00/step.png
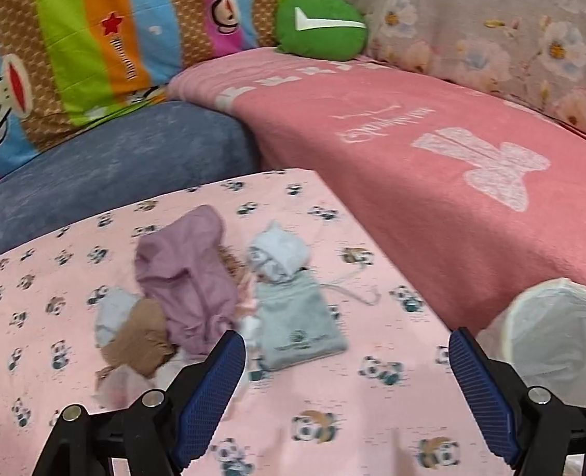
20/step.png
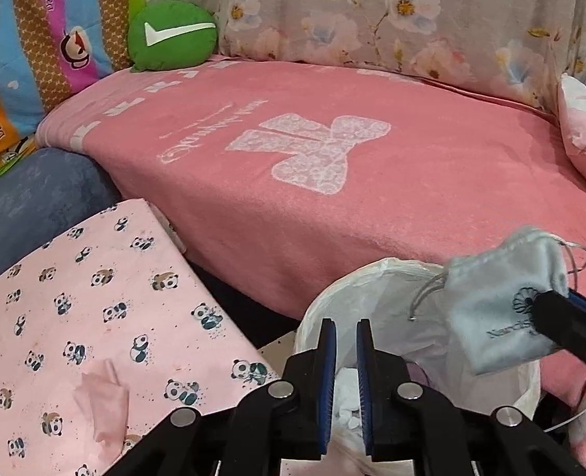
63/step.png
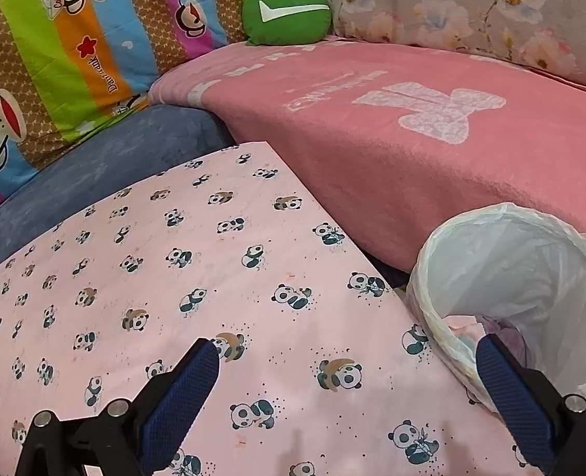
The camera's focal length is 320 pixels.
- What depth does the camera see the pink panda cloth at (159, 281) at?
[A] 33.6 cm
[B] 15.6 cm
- [A]
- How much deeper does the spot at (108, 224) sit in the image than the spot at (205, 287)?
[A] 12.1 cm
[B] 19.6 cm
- [A]
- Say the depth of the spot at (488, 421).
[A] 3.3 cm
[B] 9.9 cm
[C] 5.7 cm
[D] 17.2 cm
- [D]
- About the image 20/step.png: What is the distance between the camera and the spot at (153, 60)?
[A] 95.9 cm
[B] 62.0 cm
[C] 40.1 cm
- [A]
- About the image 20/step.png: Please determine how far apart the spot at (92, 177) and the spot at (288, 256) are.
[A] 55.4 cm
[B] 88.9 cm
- [A]
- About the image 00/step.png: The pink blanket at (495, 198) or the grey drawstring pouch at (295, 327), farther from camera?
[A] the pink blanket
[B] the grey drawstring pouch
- [A]
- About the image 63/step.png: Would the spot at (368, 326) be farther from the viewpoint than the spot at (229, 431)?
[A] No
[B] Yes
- [B]
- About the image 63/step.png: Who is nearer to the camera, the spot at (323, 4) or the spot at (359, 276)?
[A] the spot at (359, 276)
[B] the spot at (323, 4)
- [A]
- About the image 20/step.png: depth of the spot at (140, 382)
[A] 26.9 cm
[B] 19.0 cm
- [A]
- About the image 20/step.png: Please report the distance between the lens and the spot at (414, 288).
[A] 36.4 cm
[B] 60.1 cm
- [A]
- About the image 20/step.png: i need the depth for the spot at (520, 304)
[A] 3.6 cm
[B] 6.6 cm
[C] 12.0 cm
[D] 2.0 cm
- [C]
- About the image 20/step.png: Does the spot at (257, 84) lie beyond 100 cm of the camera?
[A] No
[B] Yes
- [A]
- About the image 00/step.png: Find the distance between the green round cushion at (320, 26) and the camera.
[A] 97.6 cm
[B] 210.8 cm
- [A]
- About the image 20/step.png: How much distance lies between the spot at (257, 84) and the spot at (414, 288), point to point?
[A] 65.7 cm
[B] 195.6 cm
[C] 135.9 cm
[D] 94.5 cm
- [A]
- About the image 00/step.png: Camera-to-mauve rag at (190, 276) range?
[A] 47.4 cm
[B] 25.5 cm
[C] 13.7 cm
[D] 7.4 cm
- [B]
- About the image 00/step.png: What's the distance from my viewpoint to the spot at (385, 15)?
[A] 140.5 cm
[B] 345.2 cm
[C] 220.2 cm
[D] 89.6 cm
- [D]
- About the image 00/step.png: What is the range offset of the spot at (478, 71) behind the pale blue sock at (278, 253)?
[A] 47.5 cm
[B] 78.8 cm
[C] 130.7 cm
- [A]
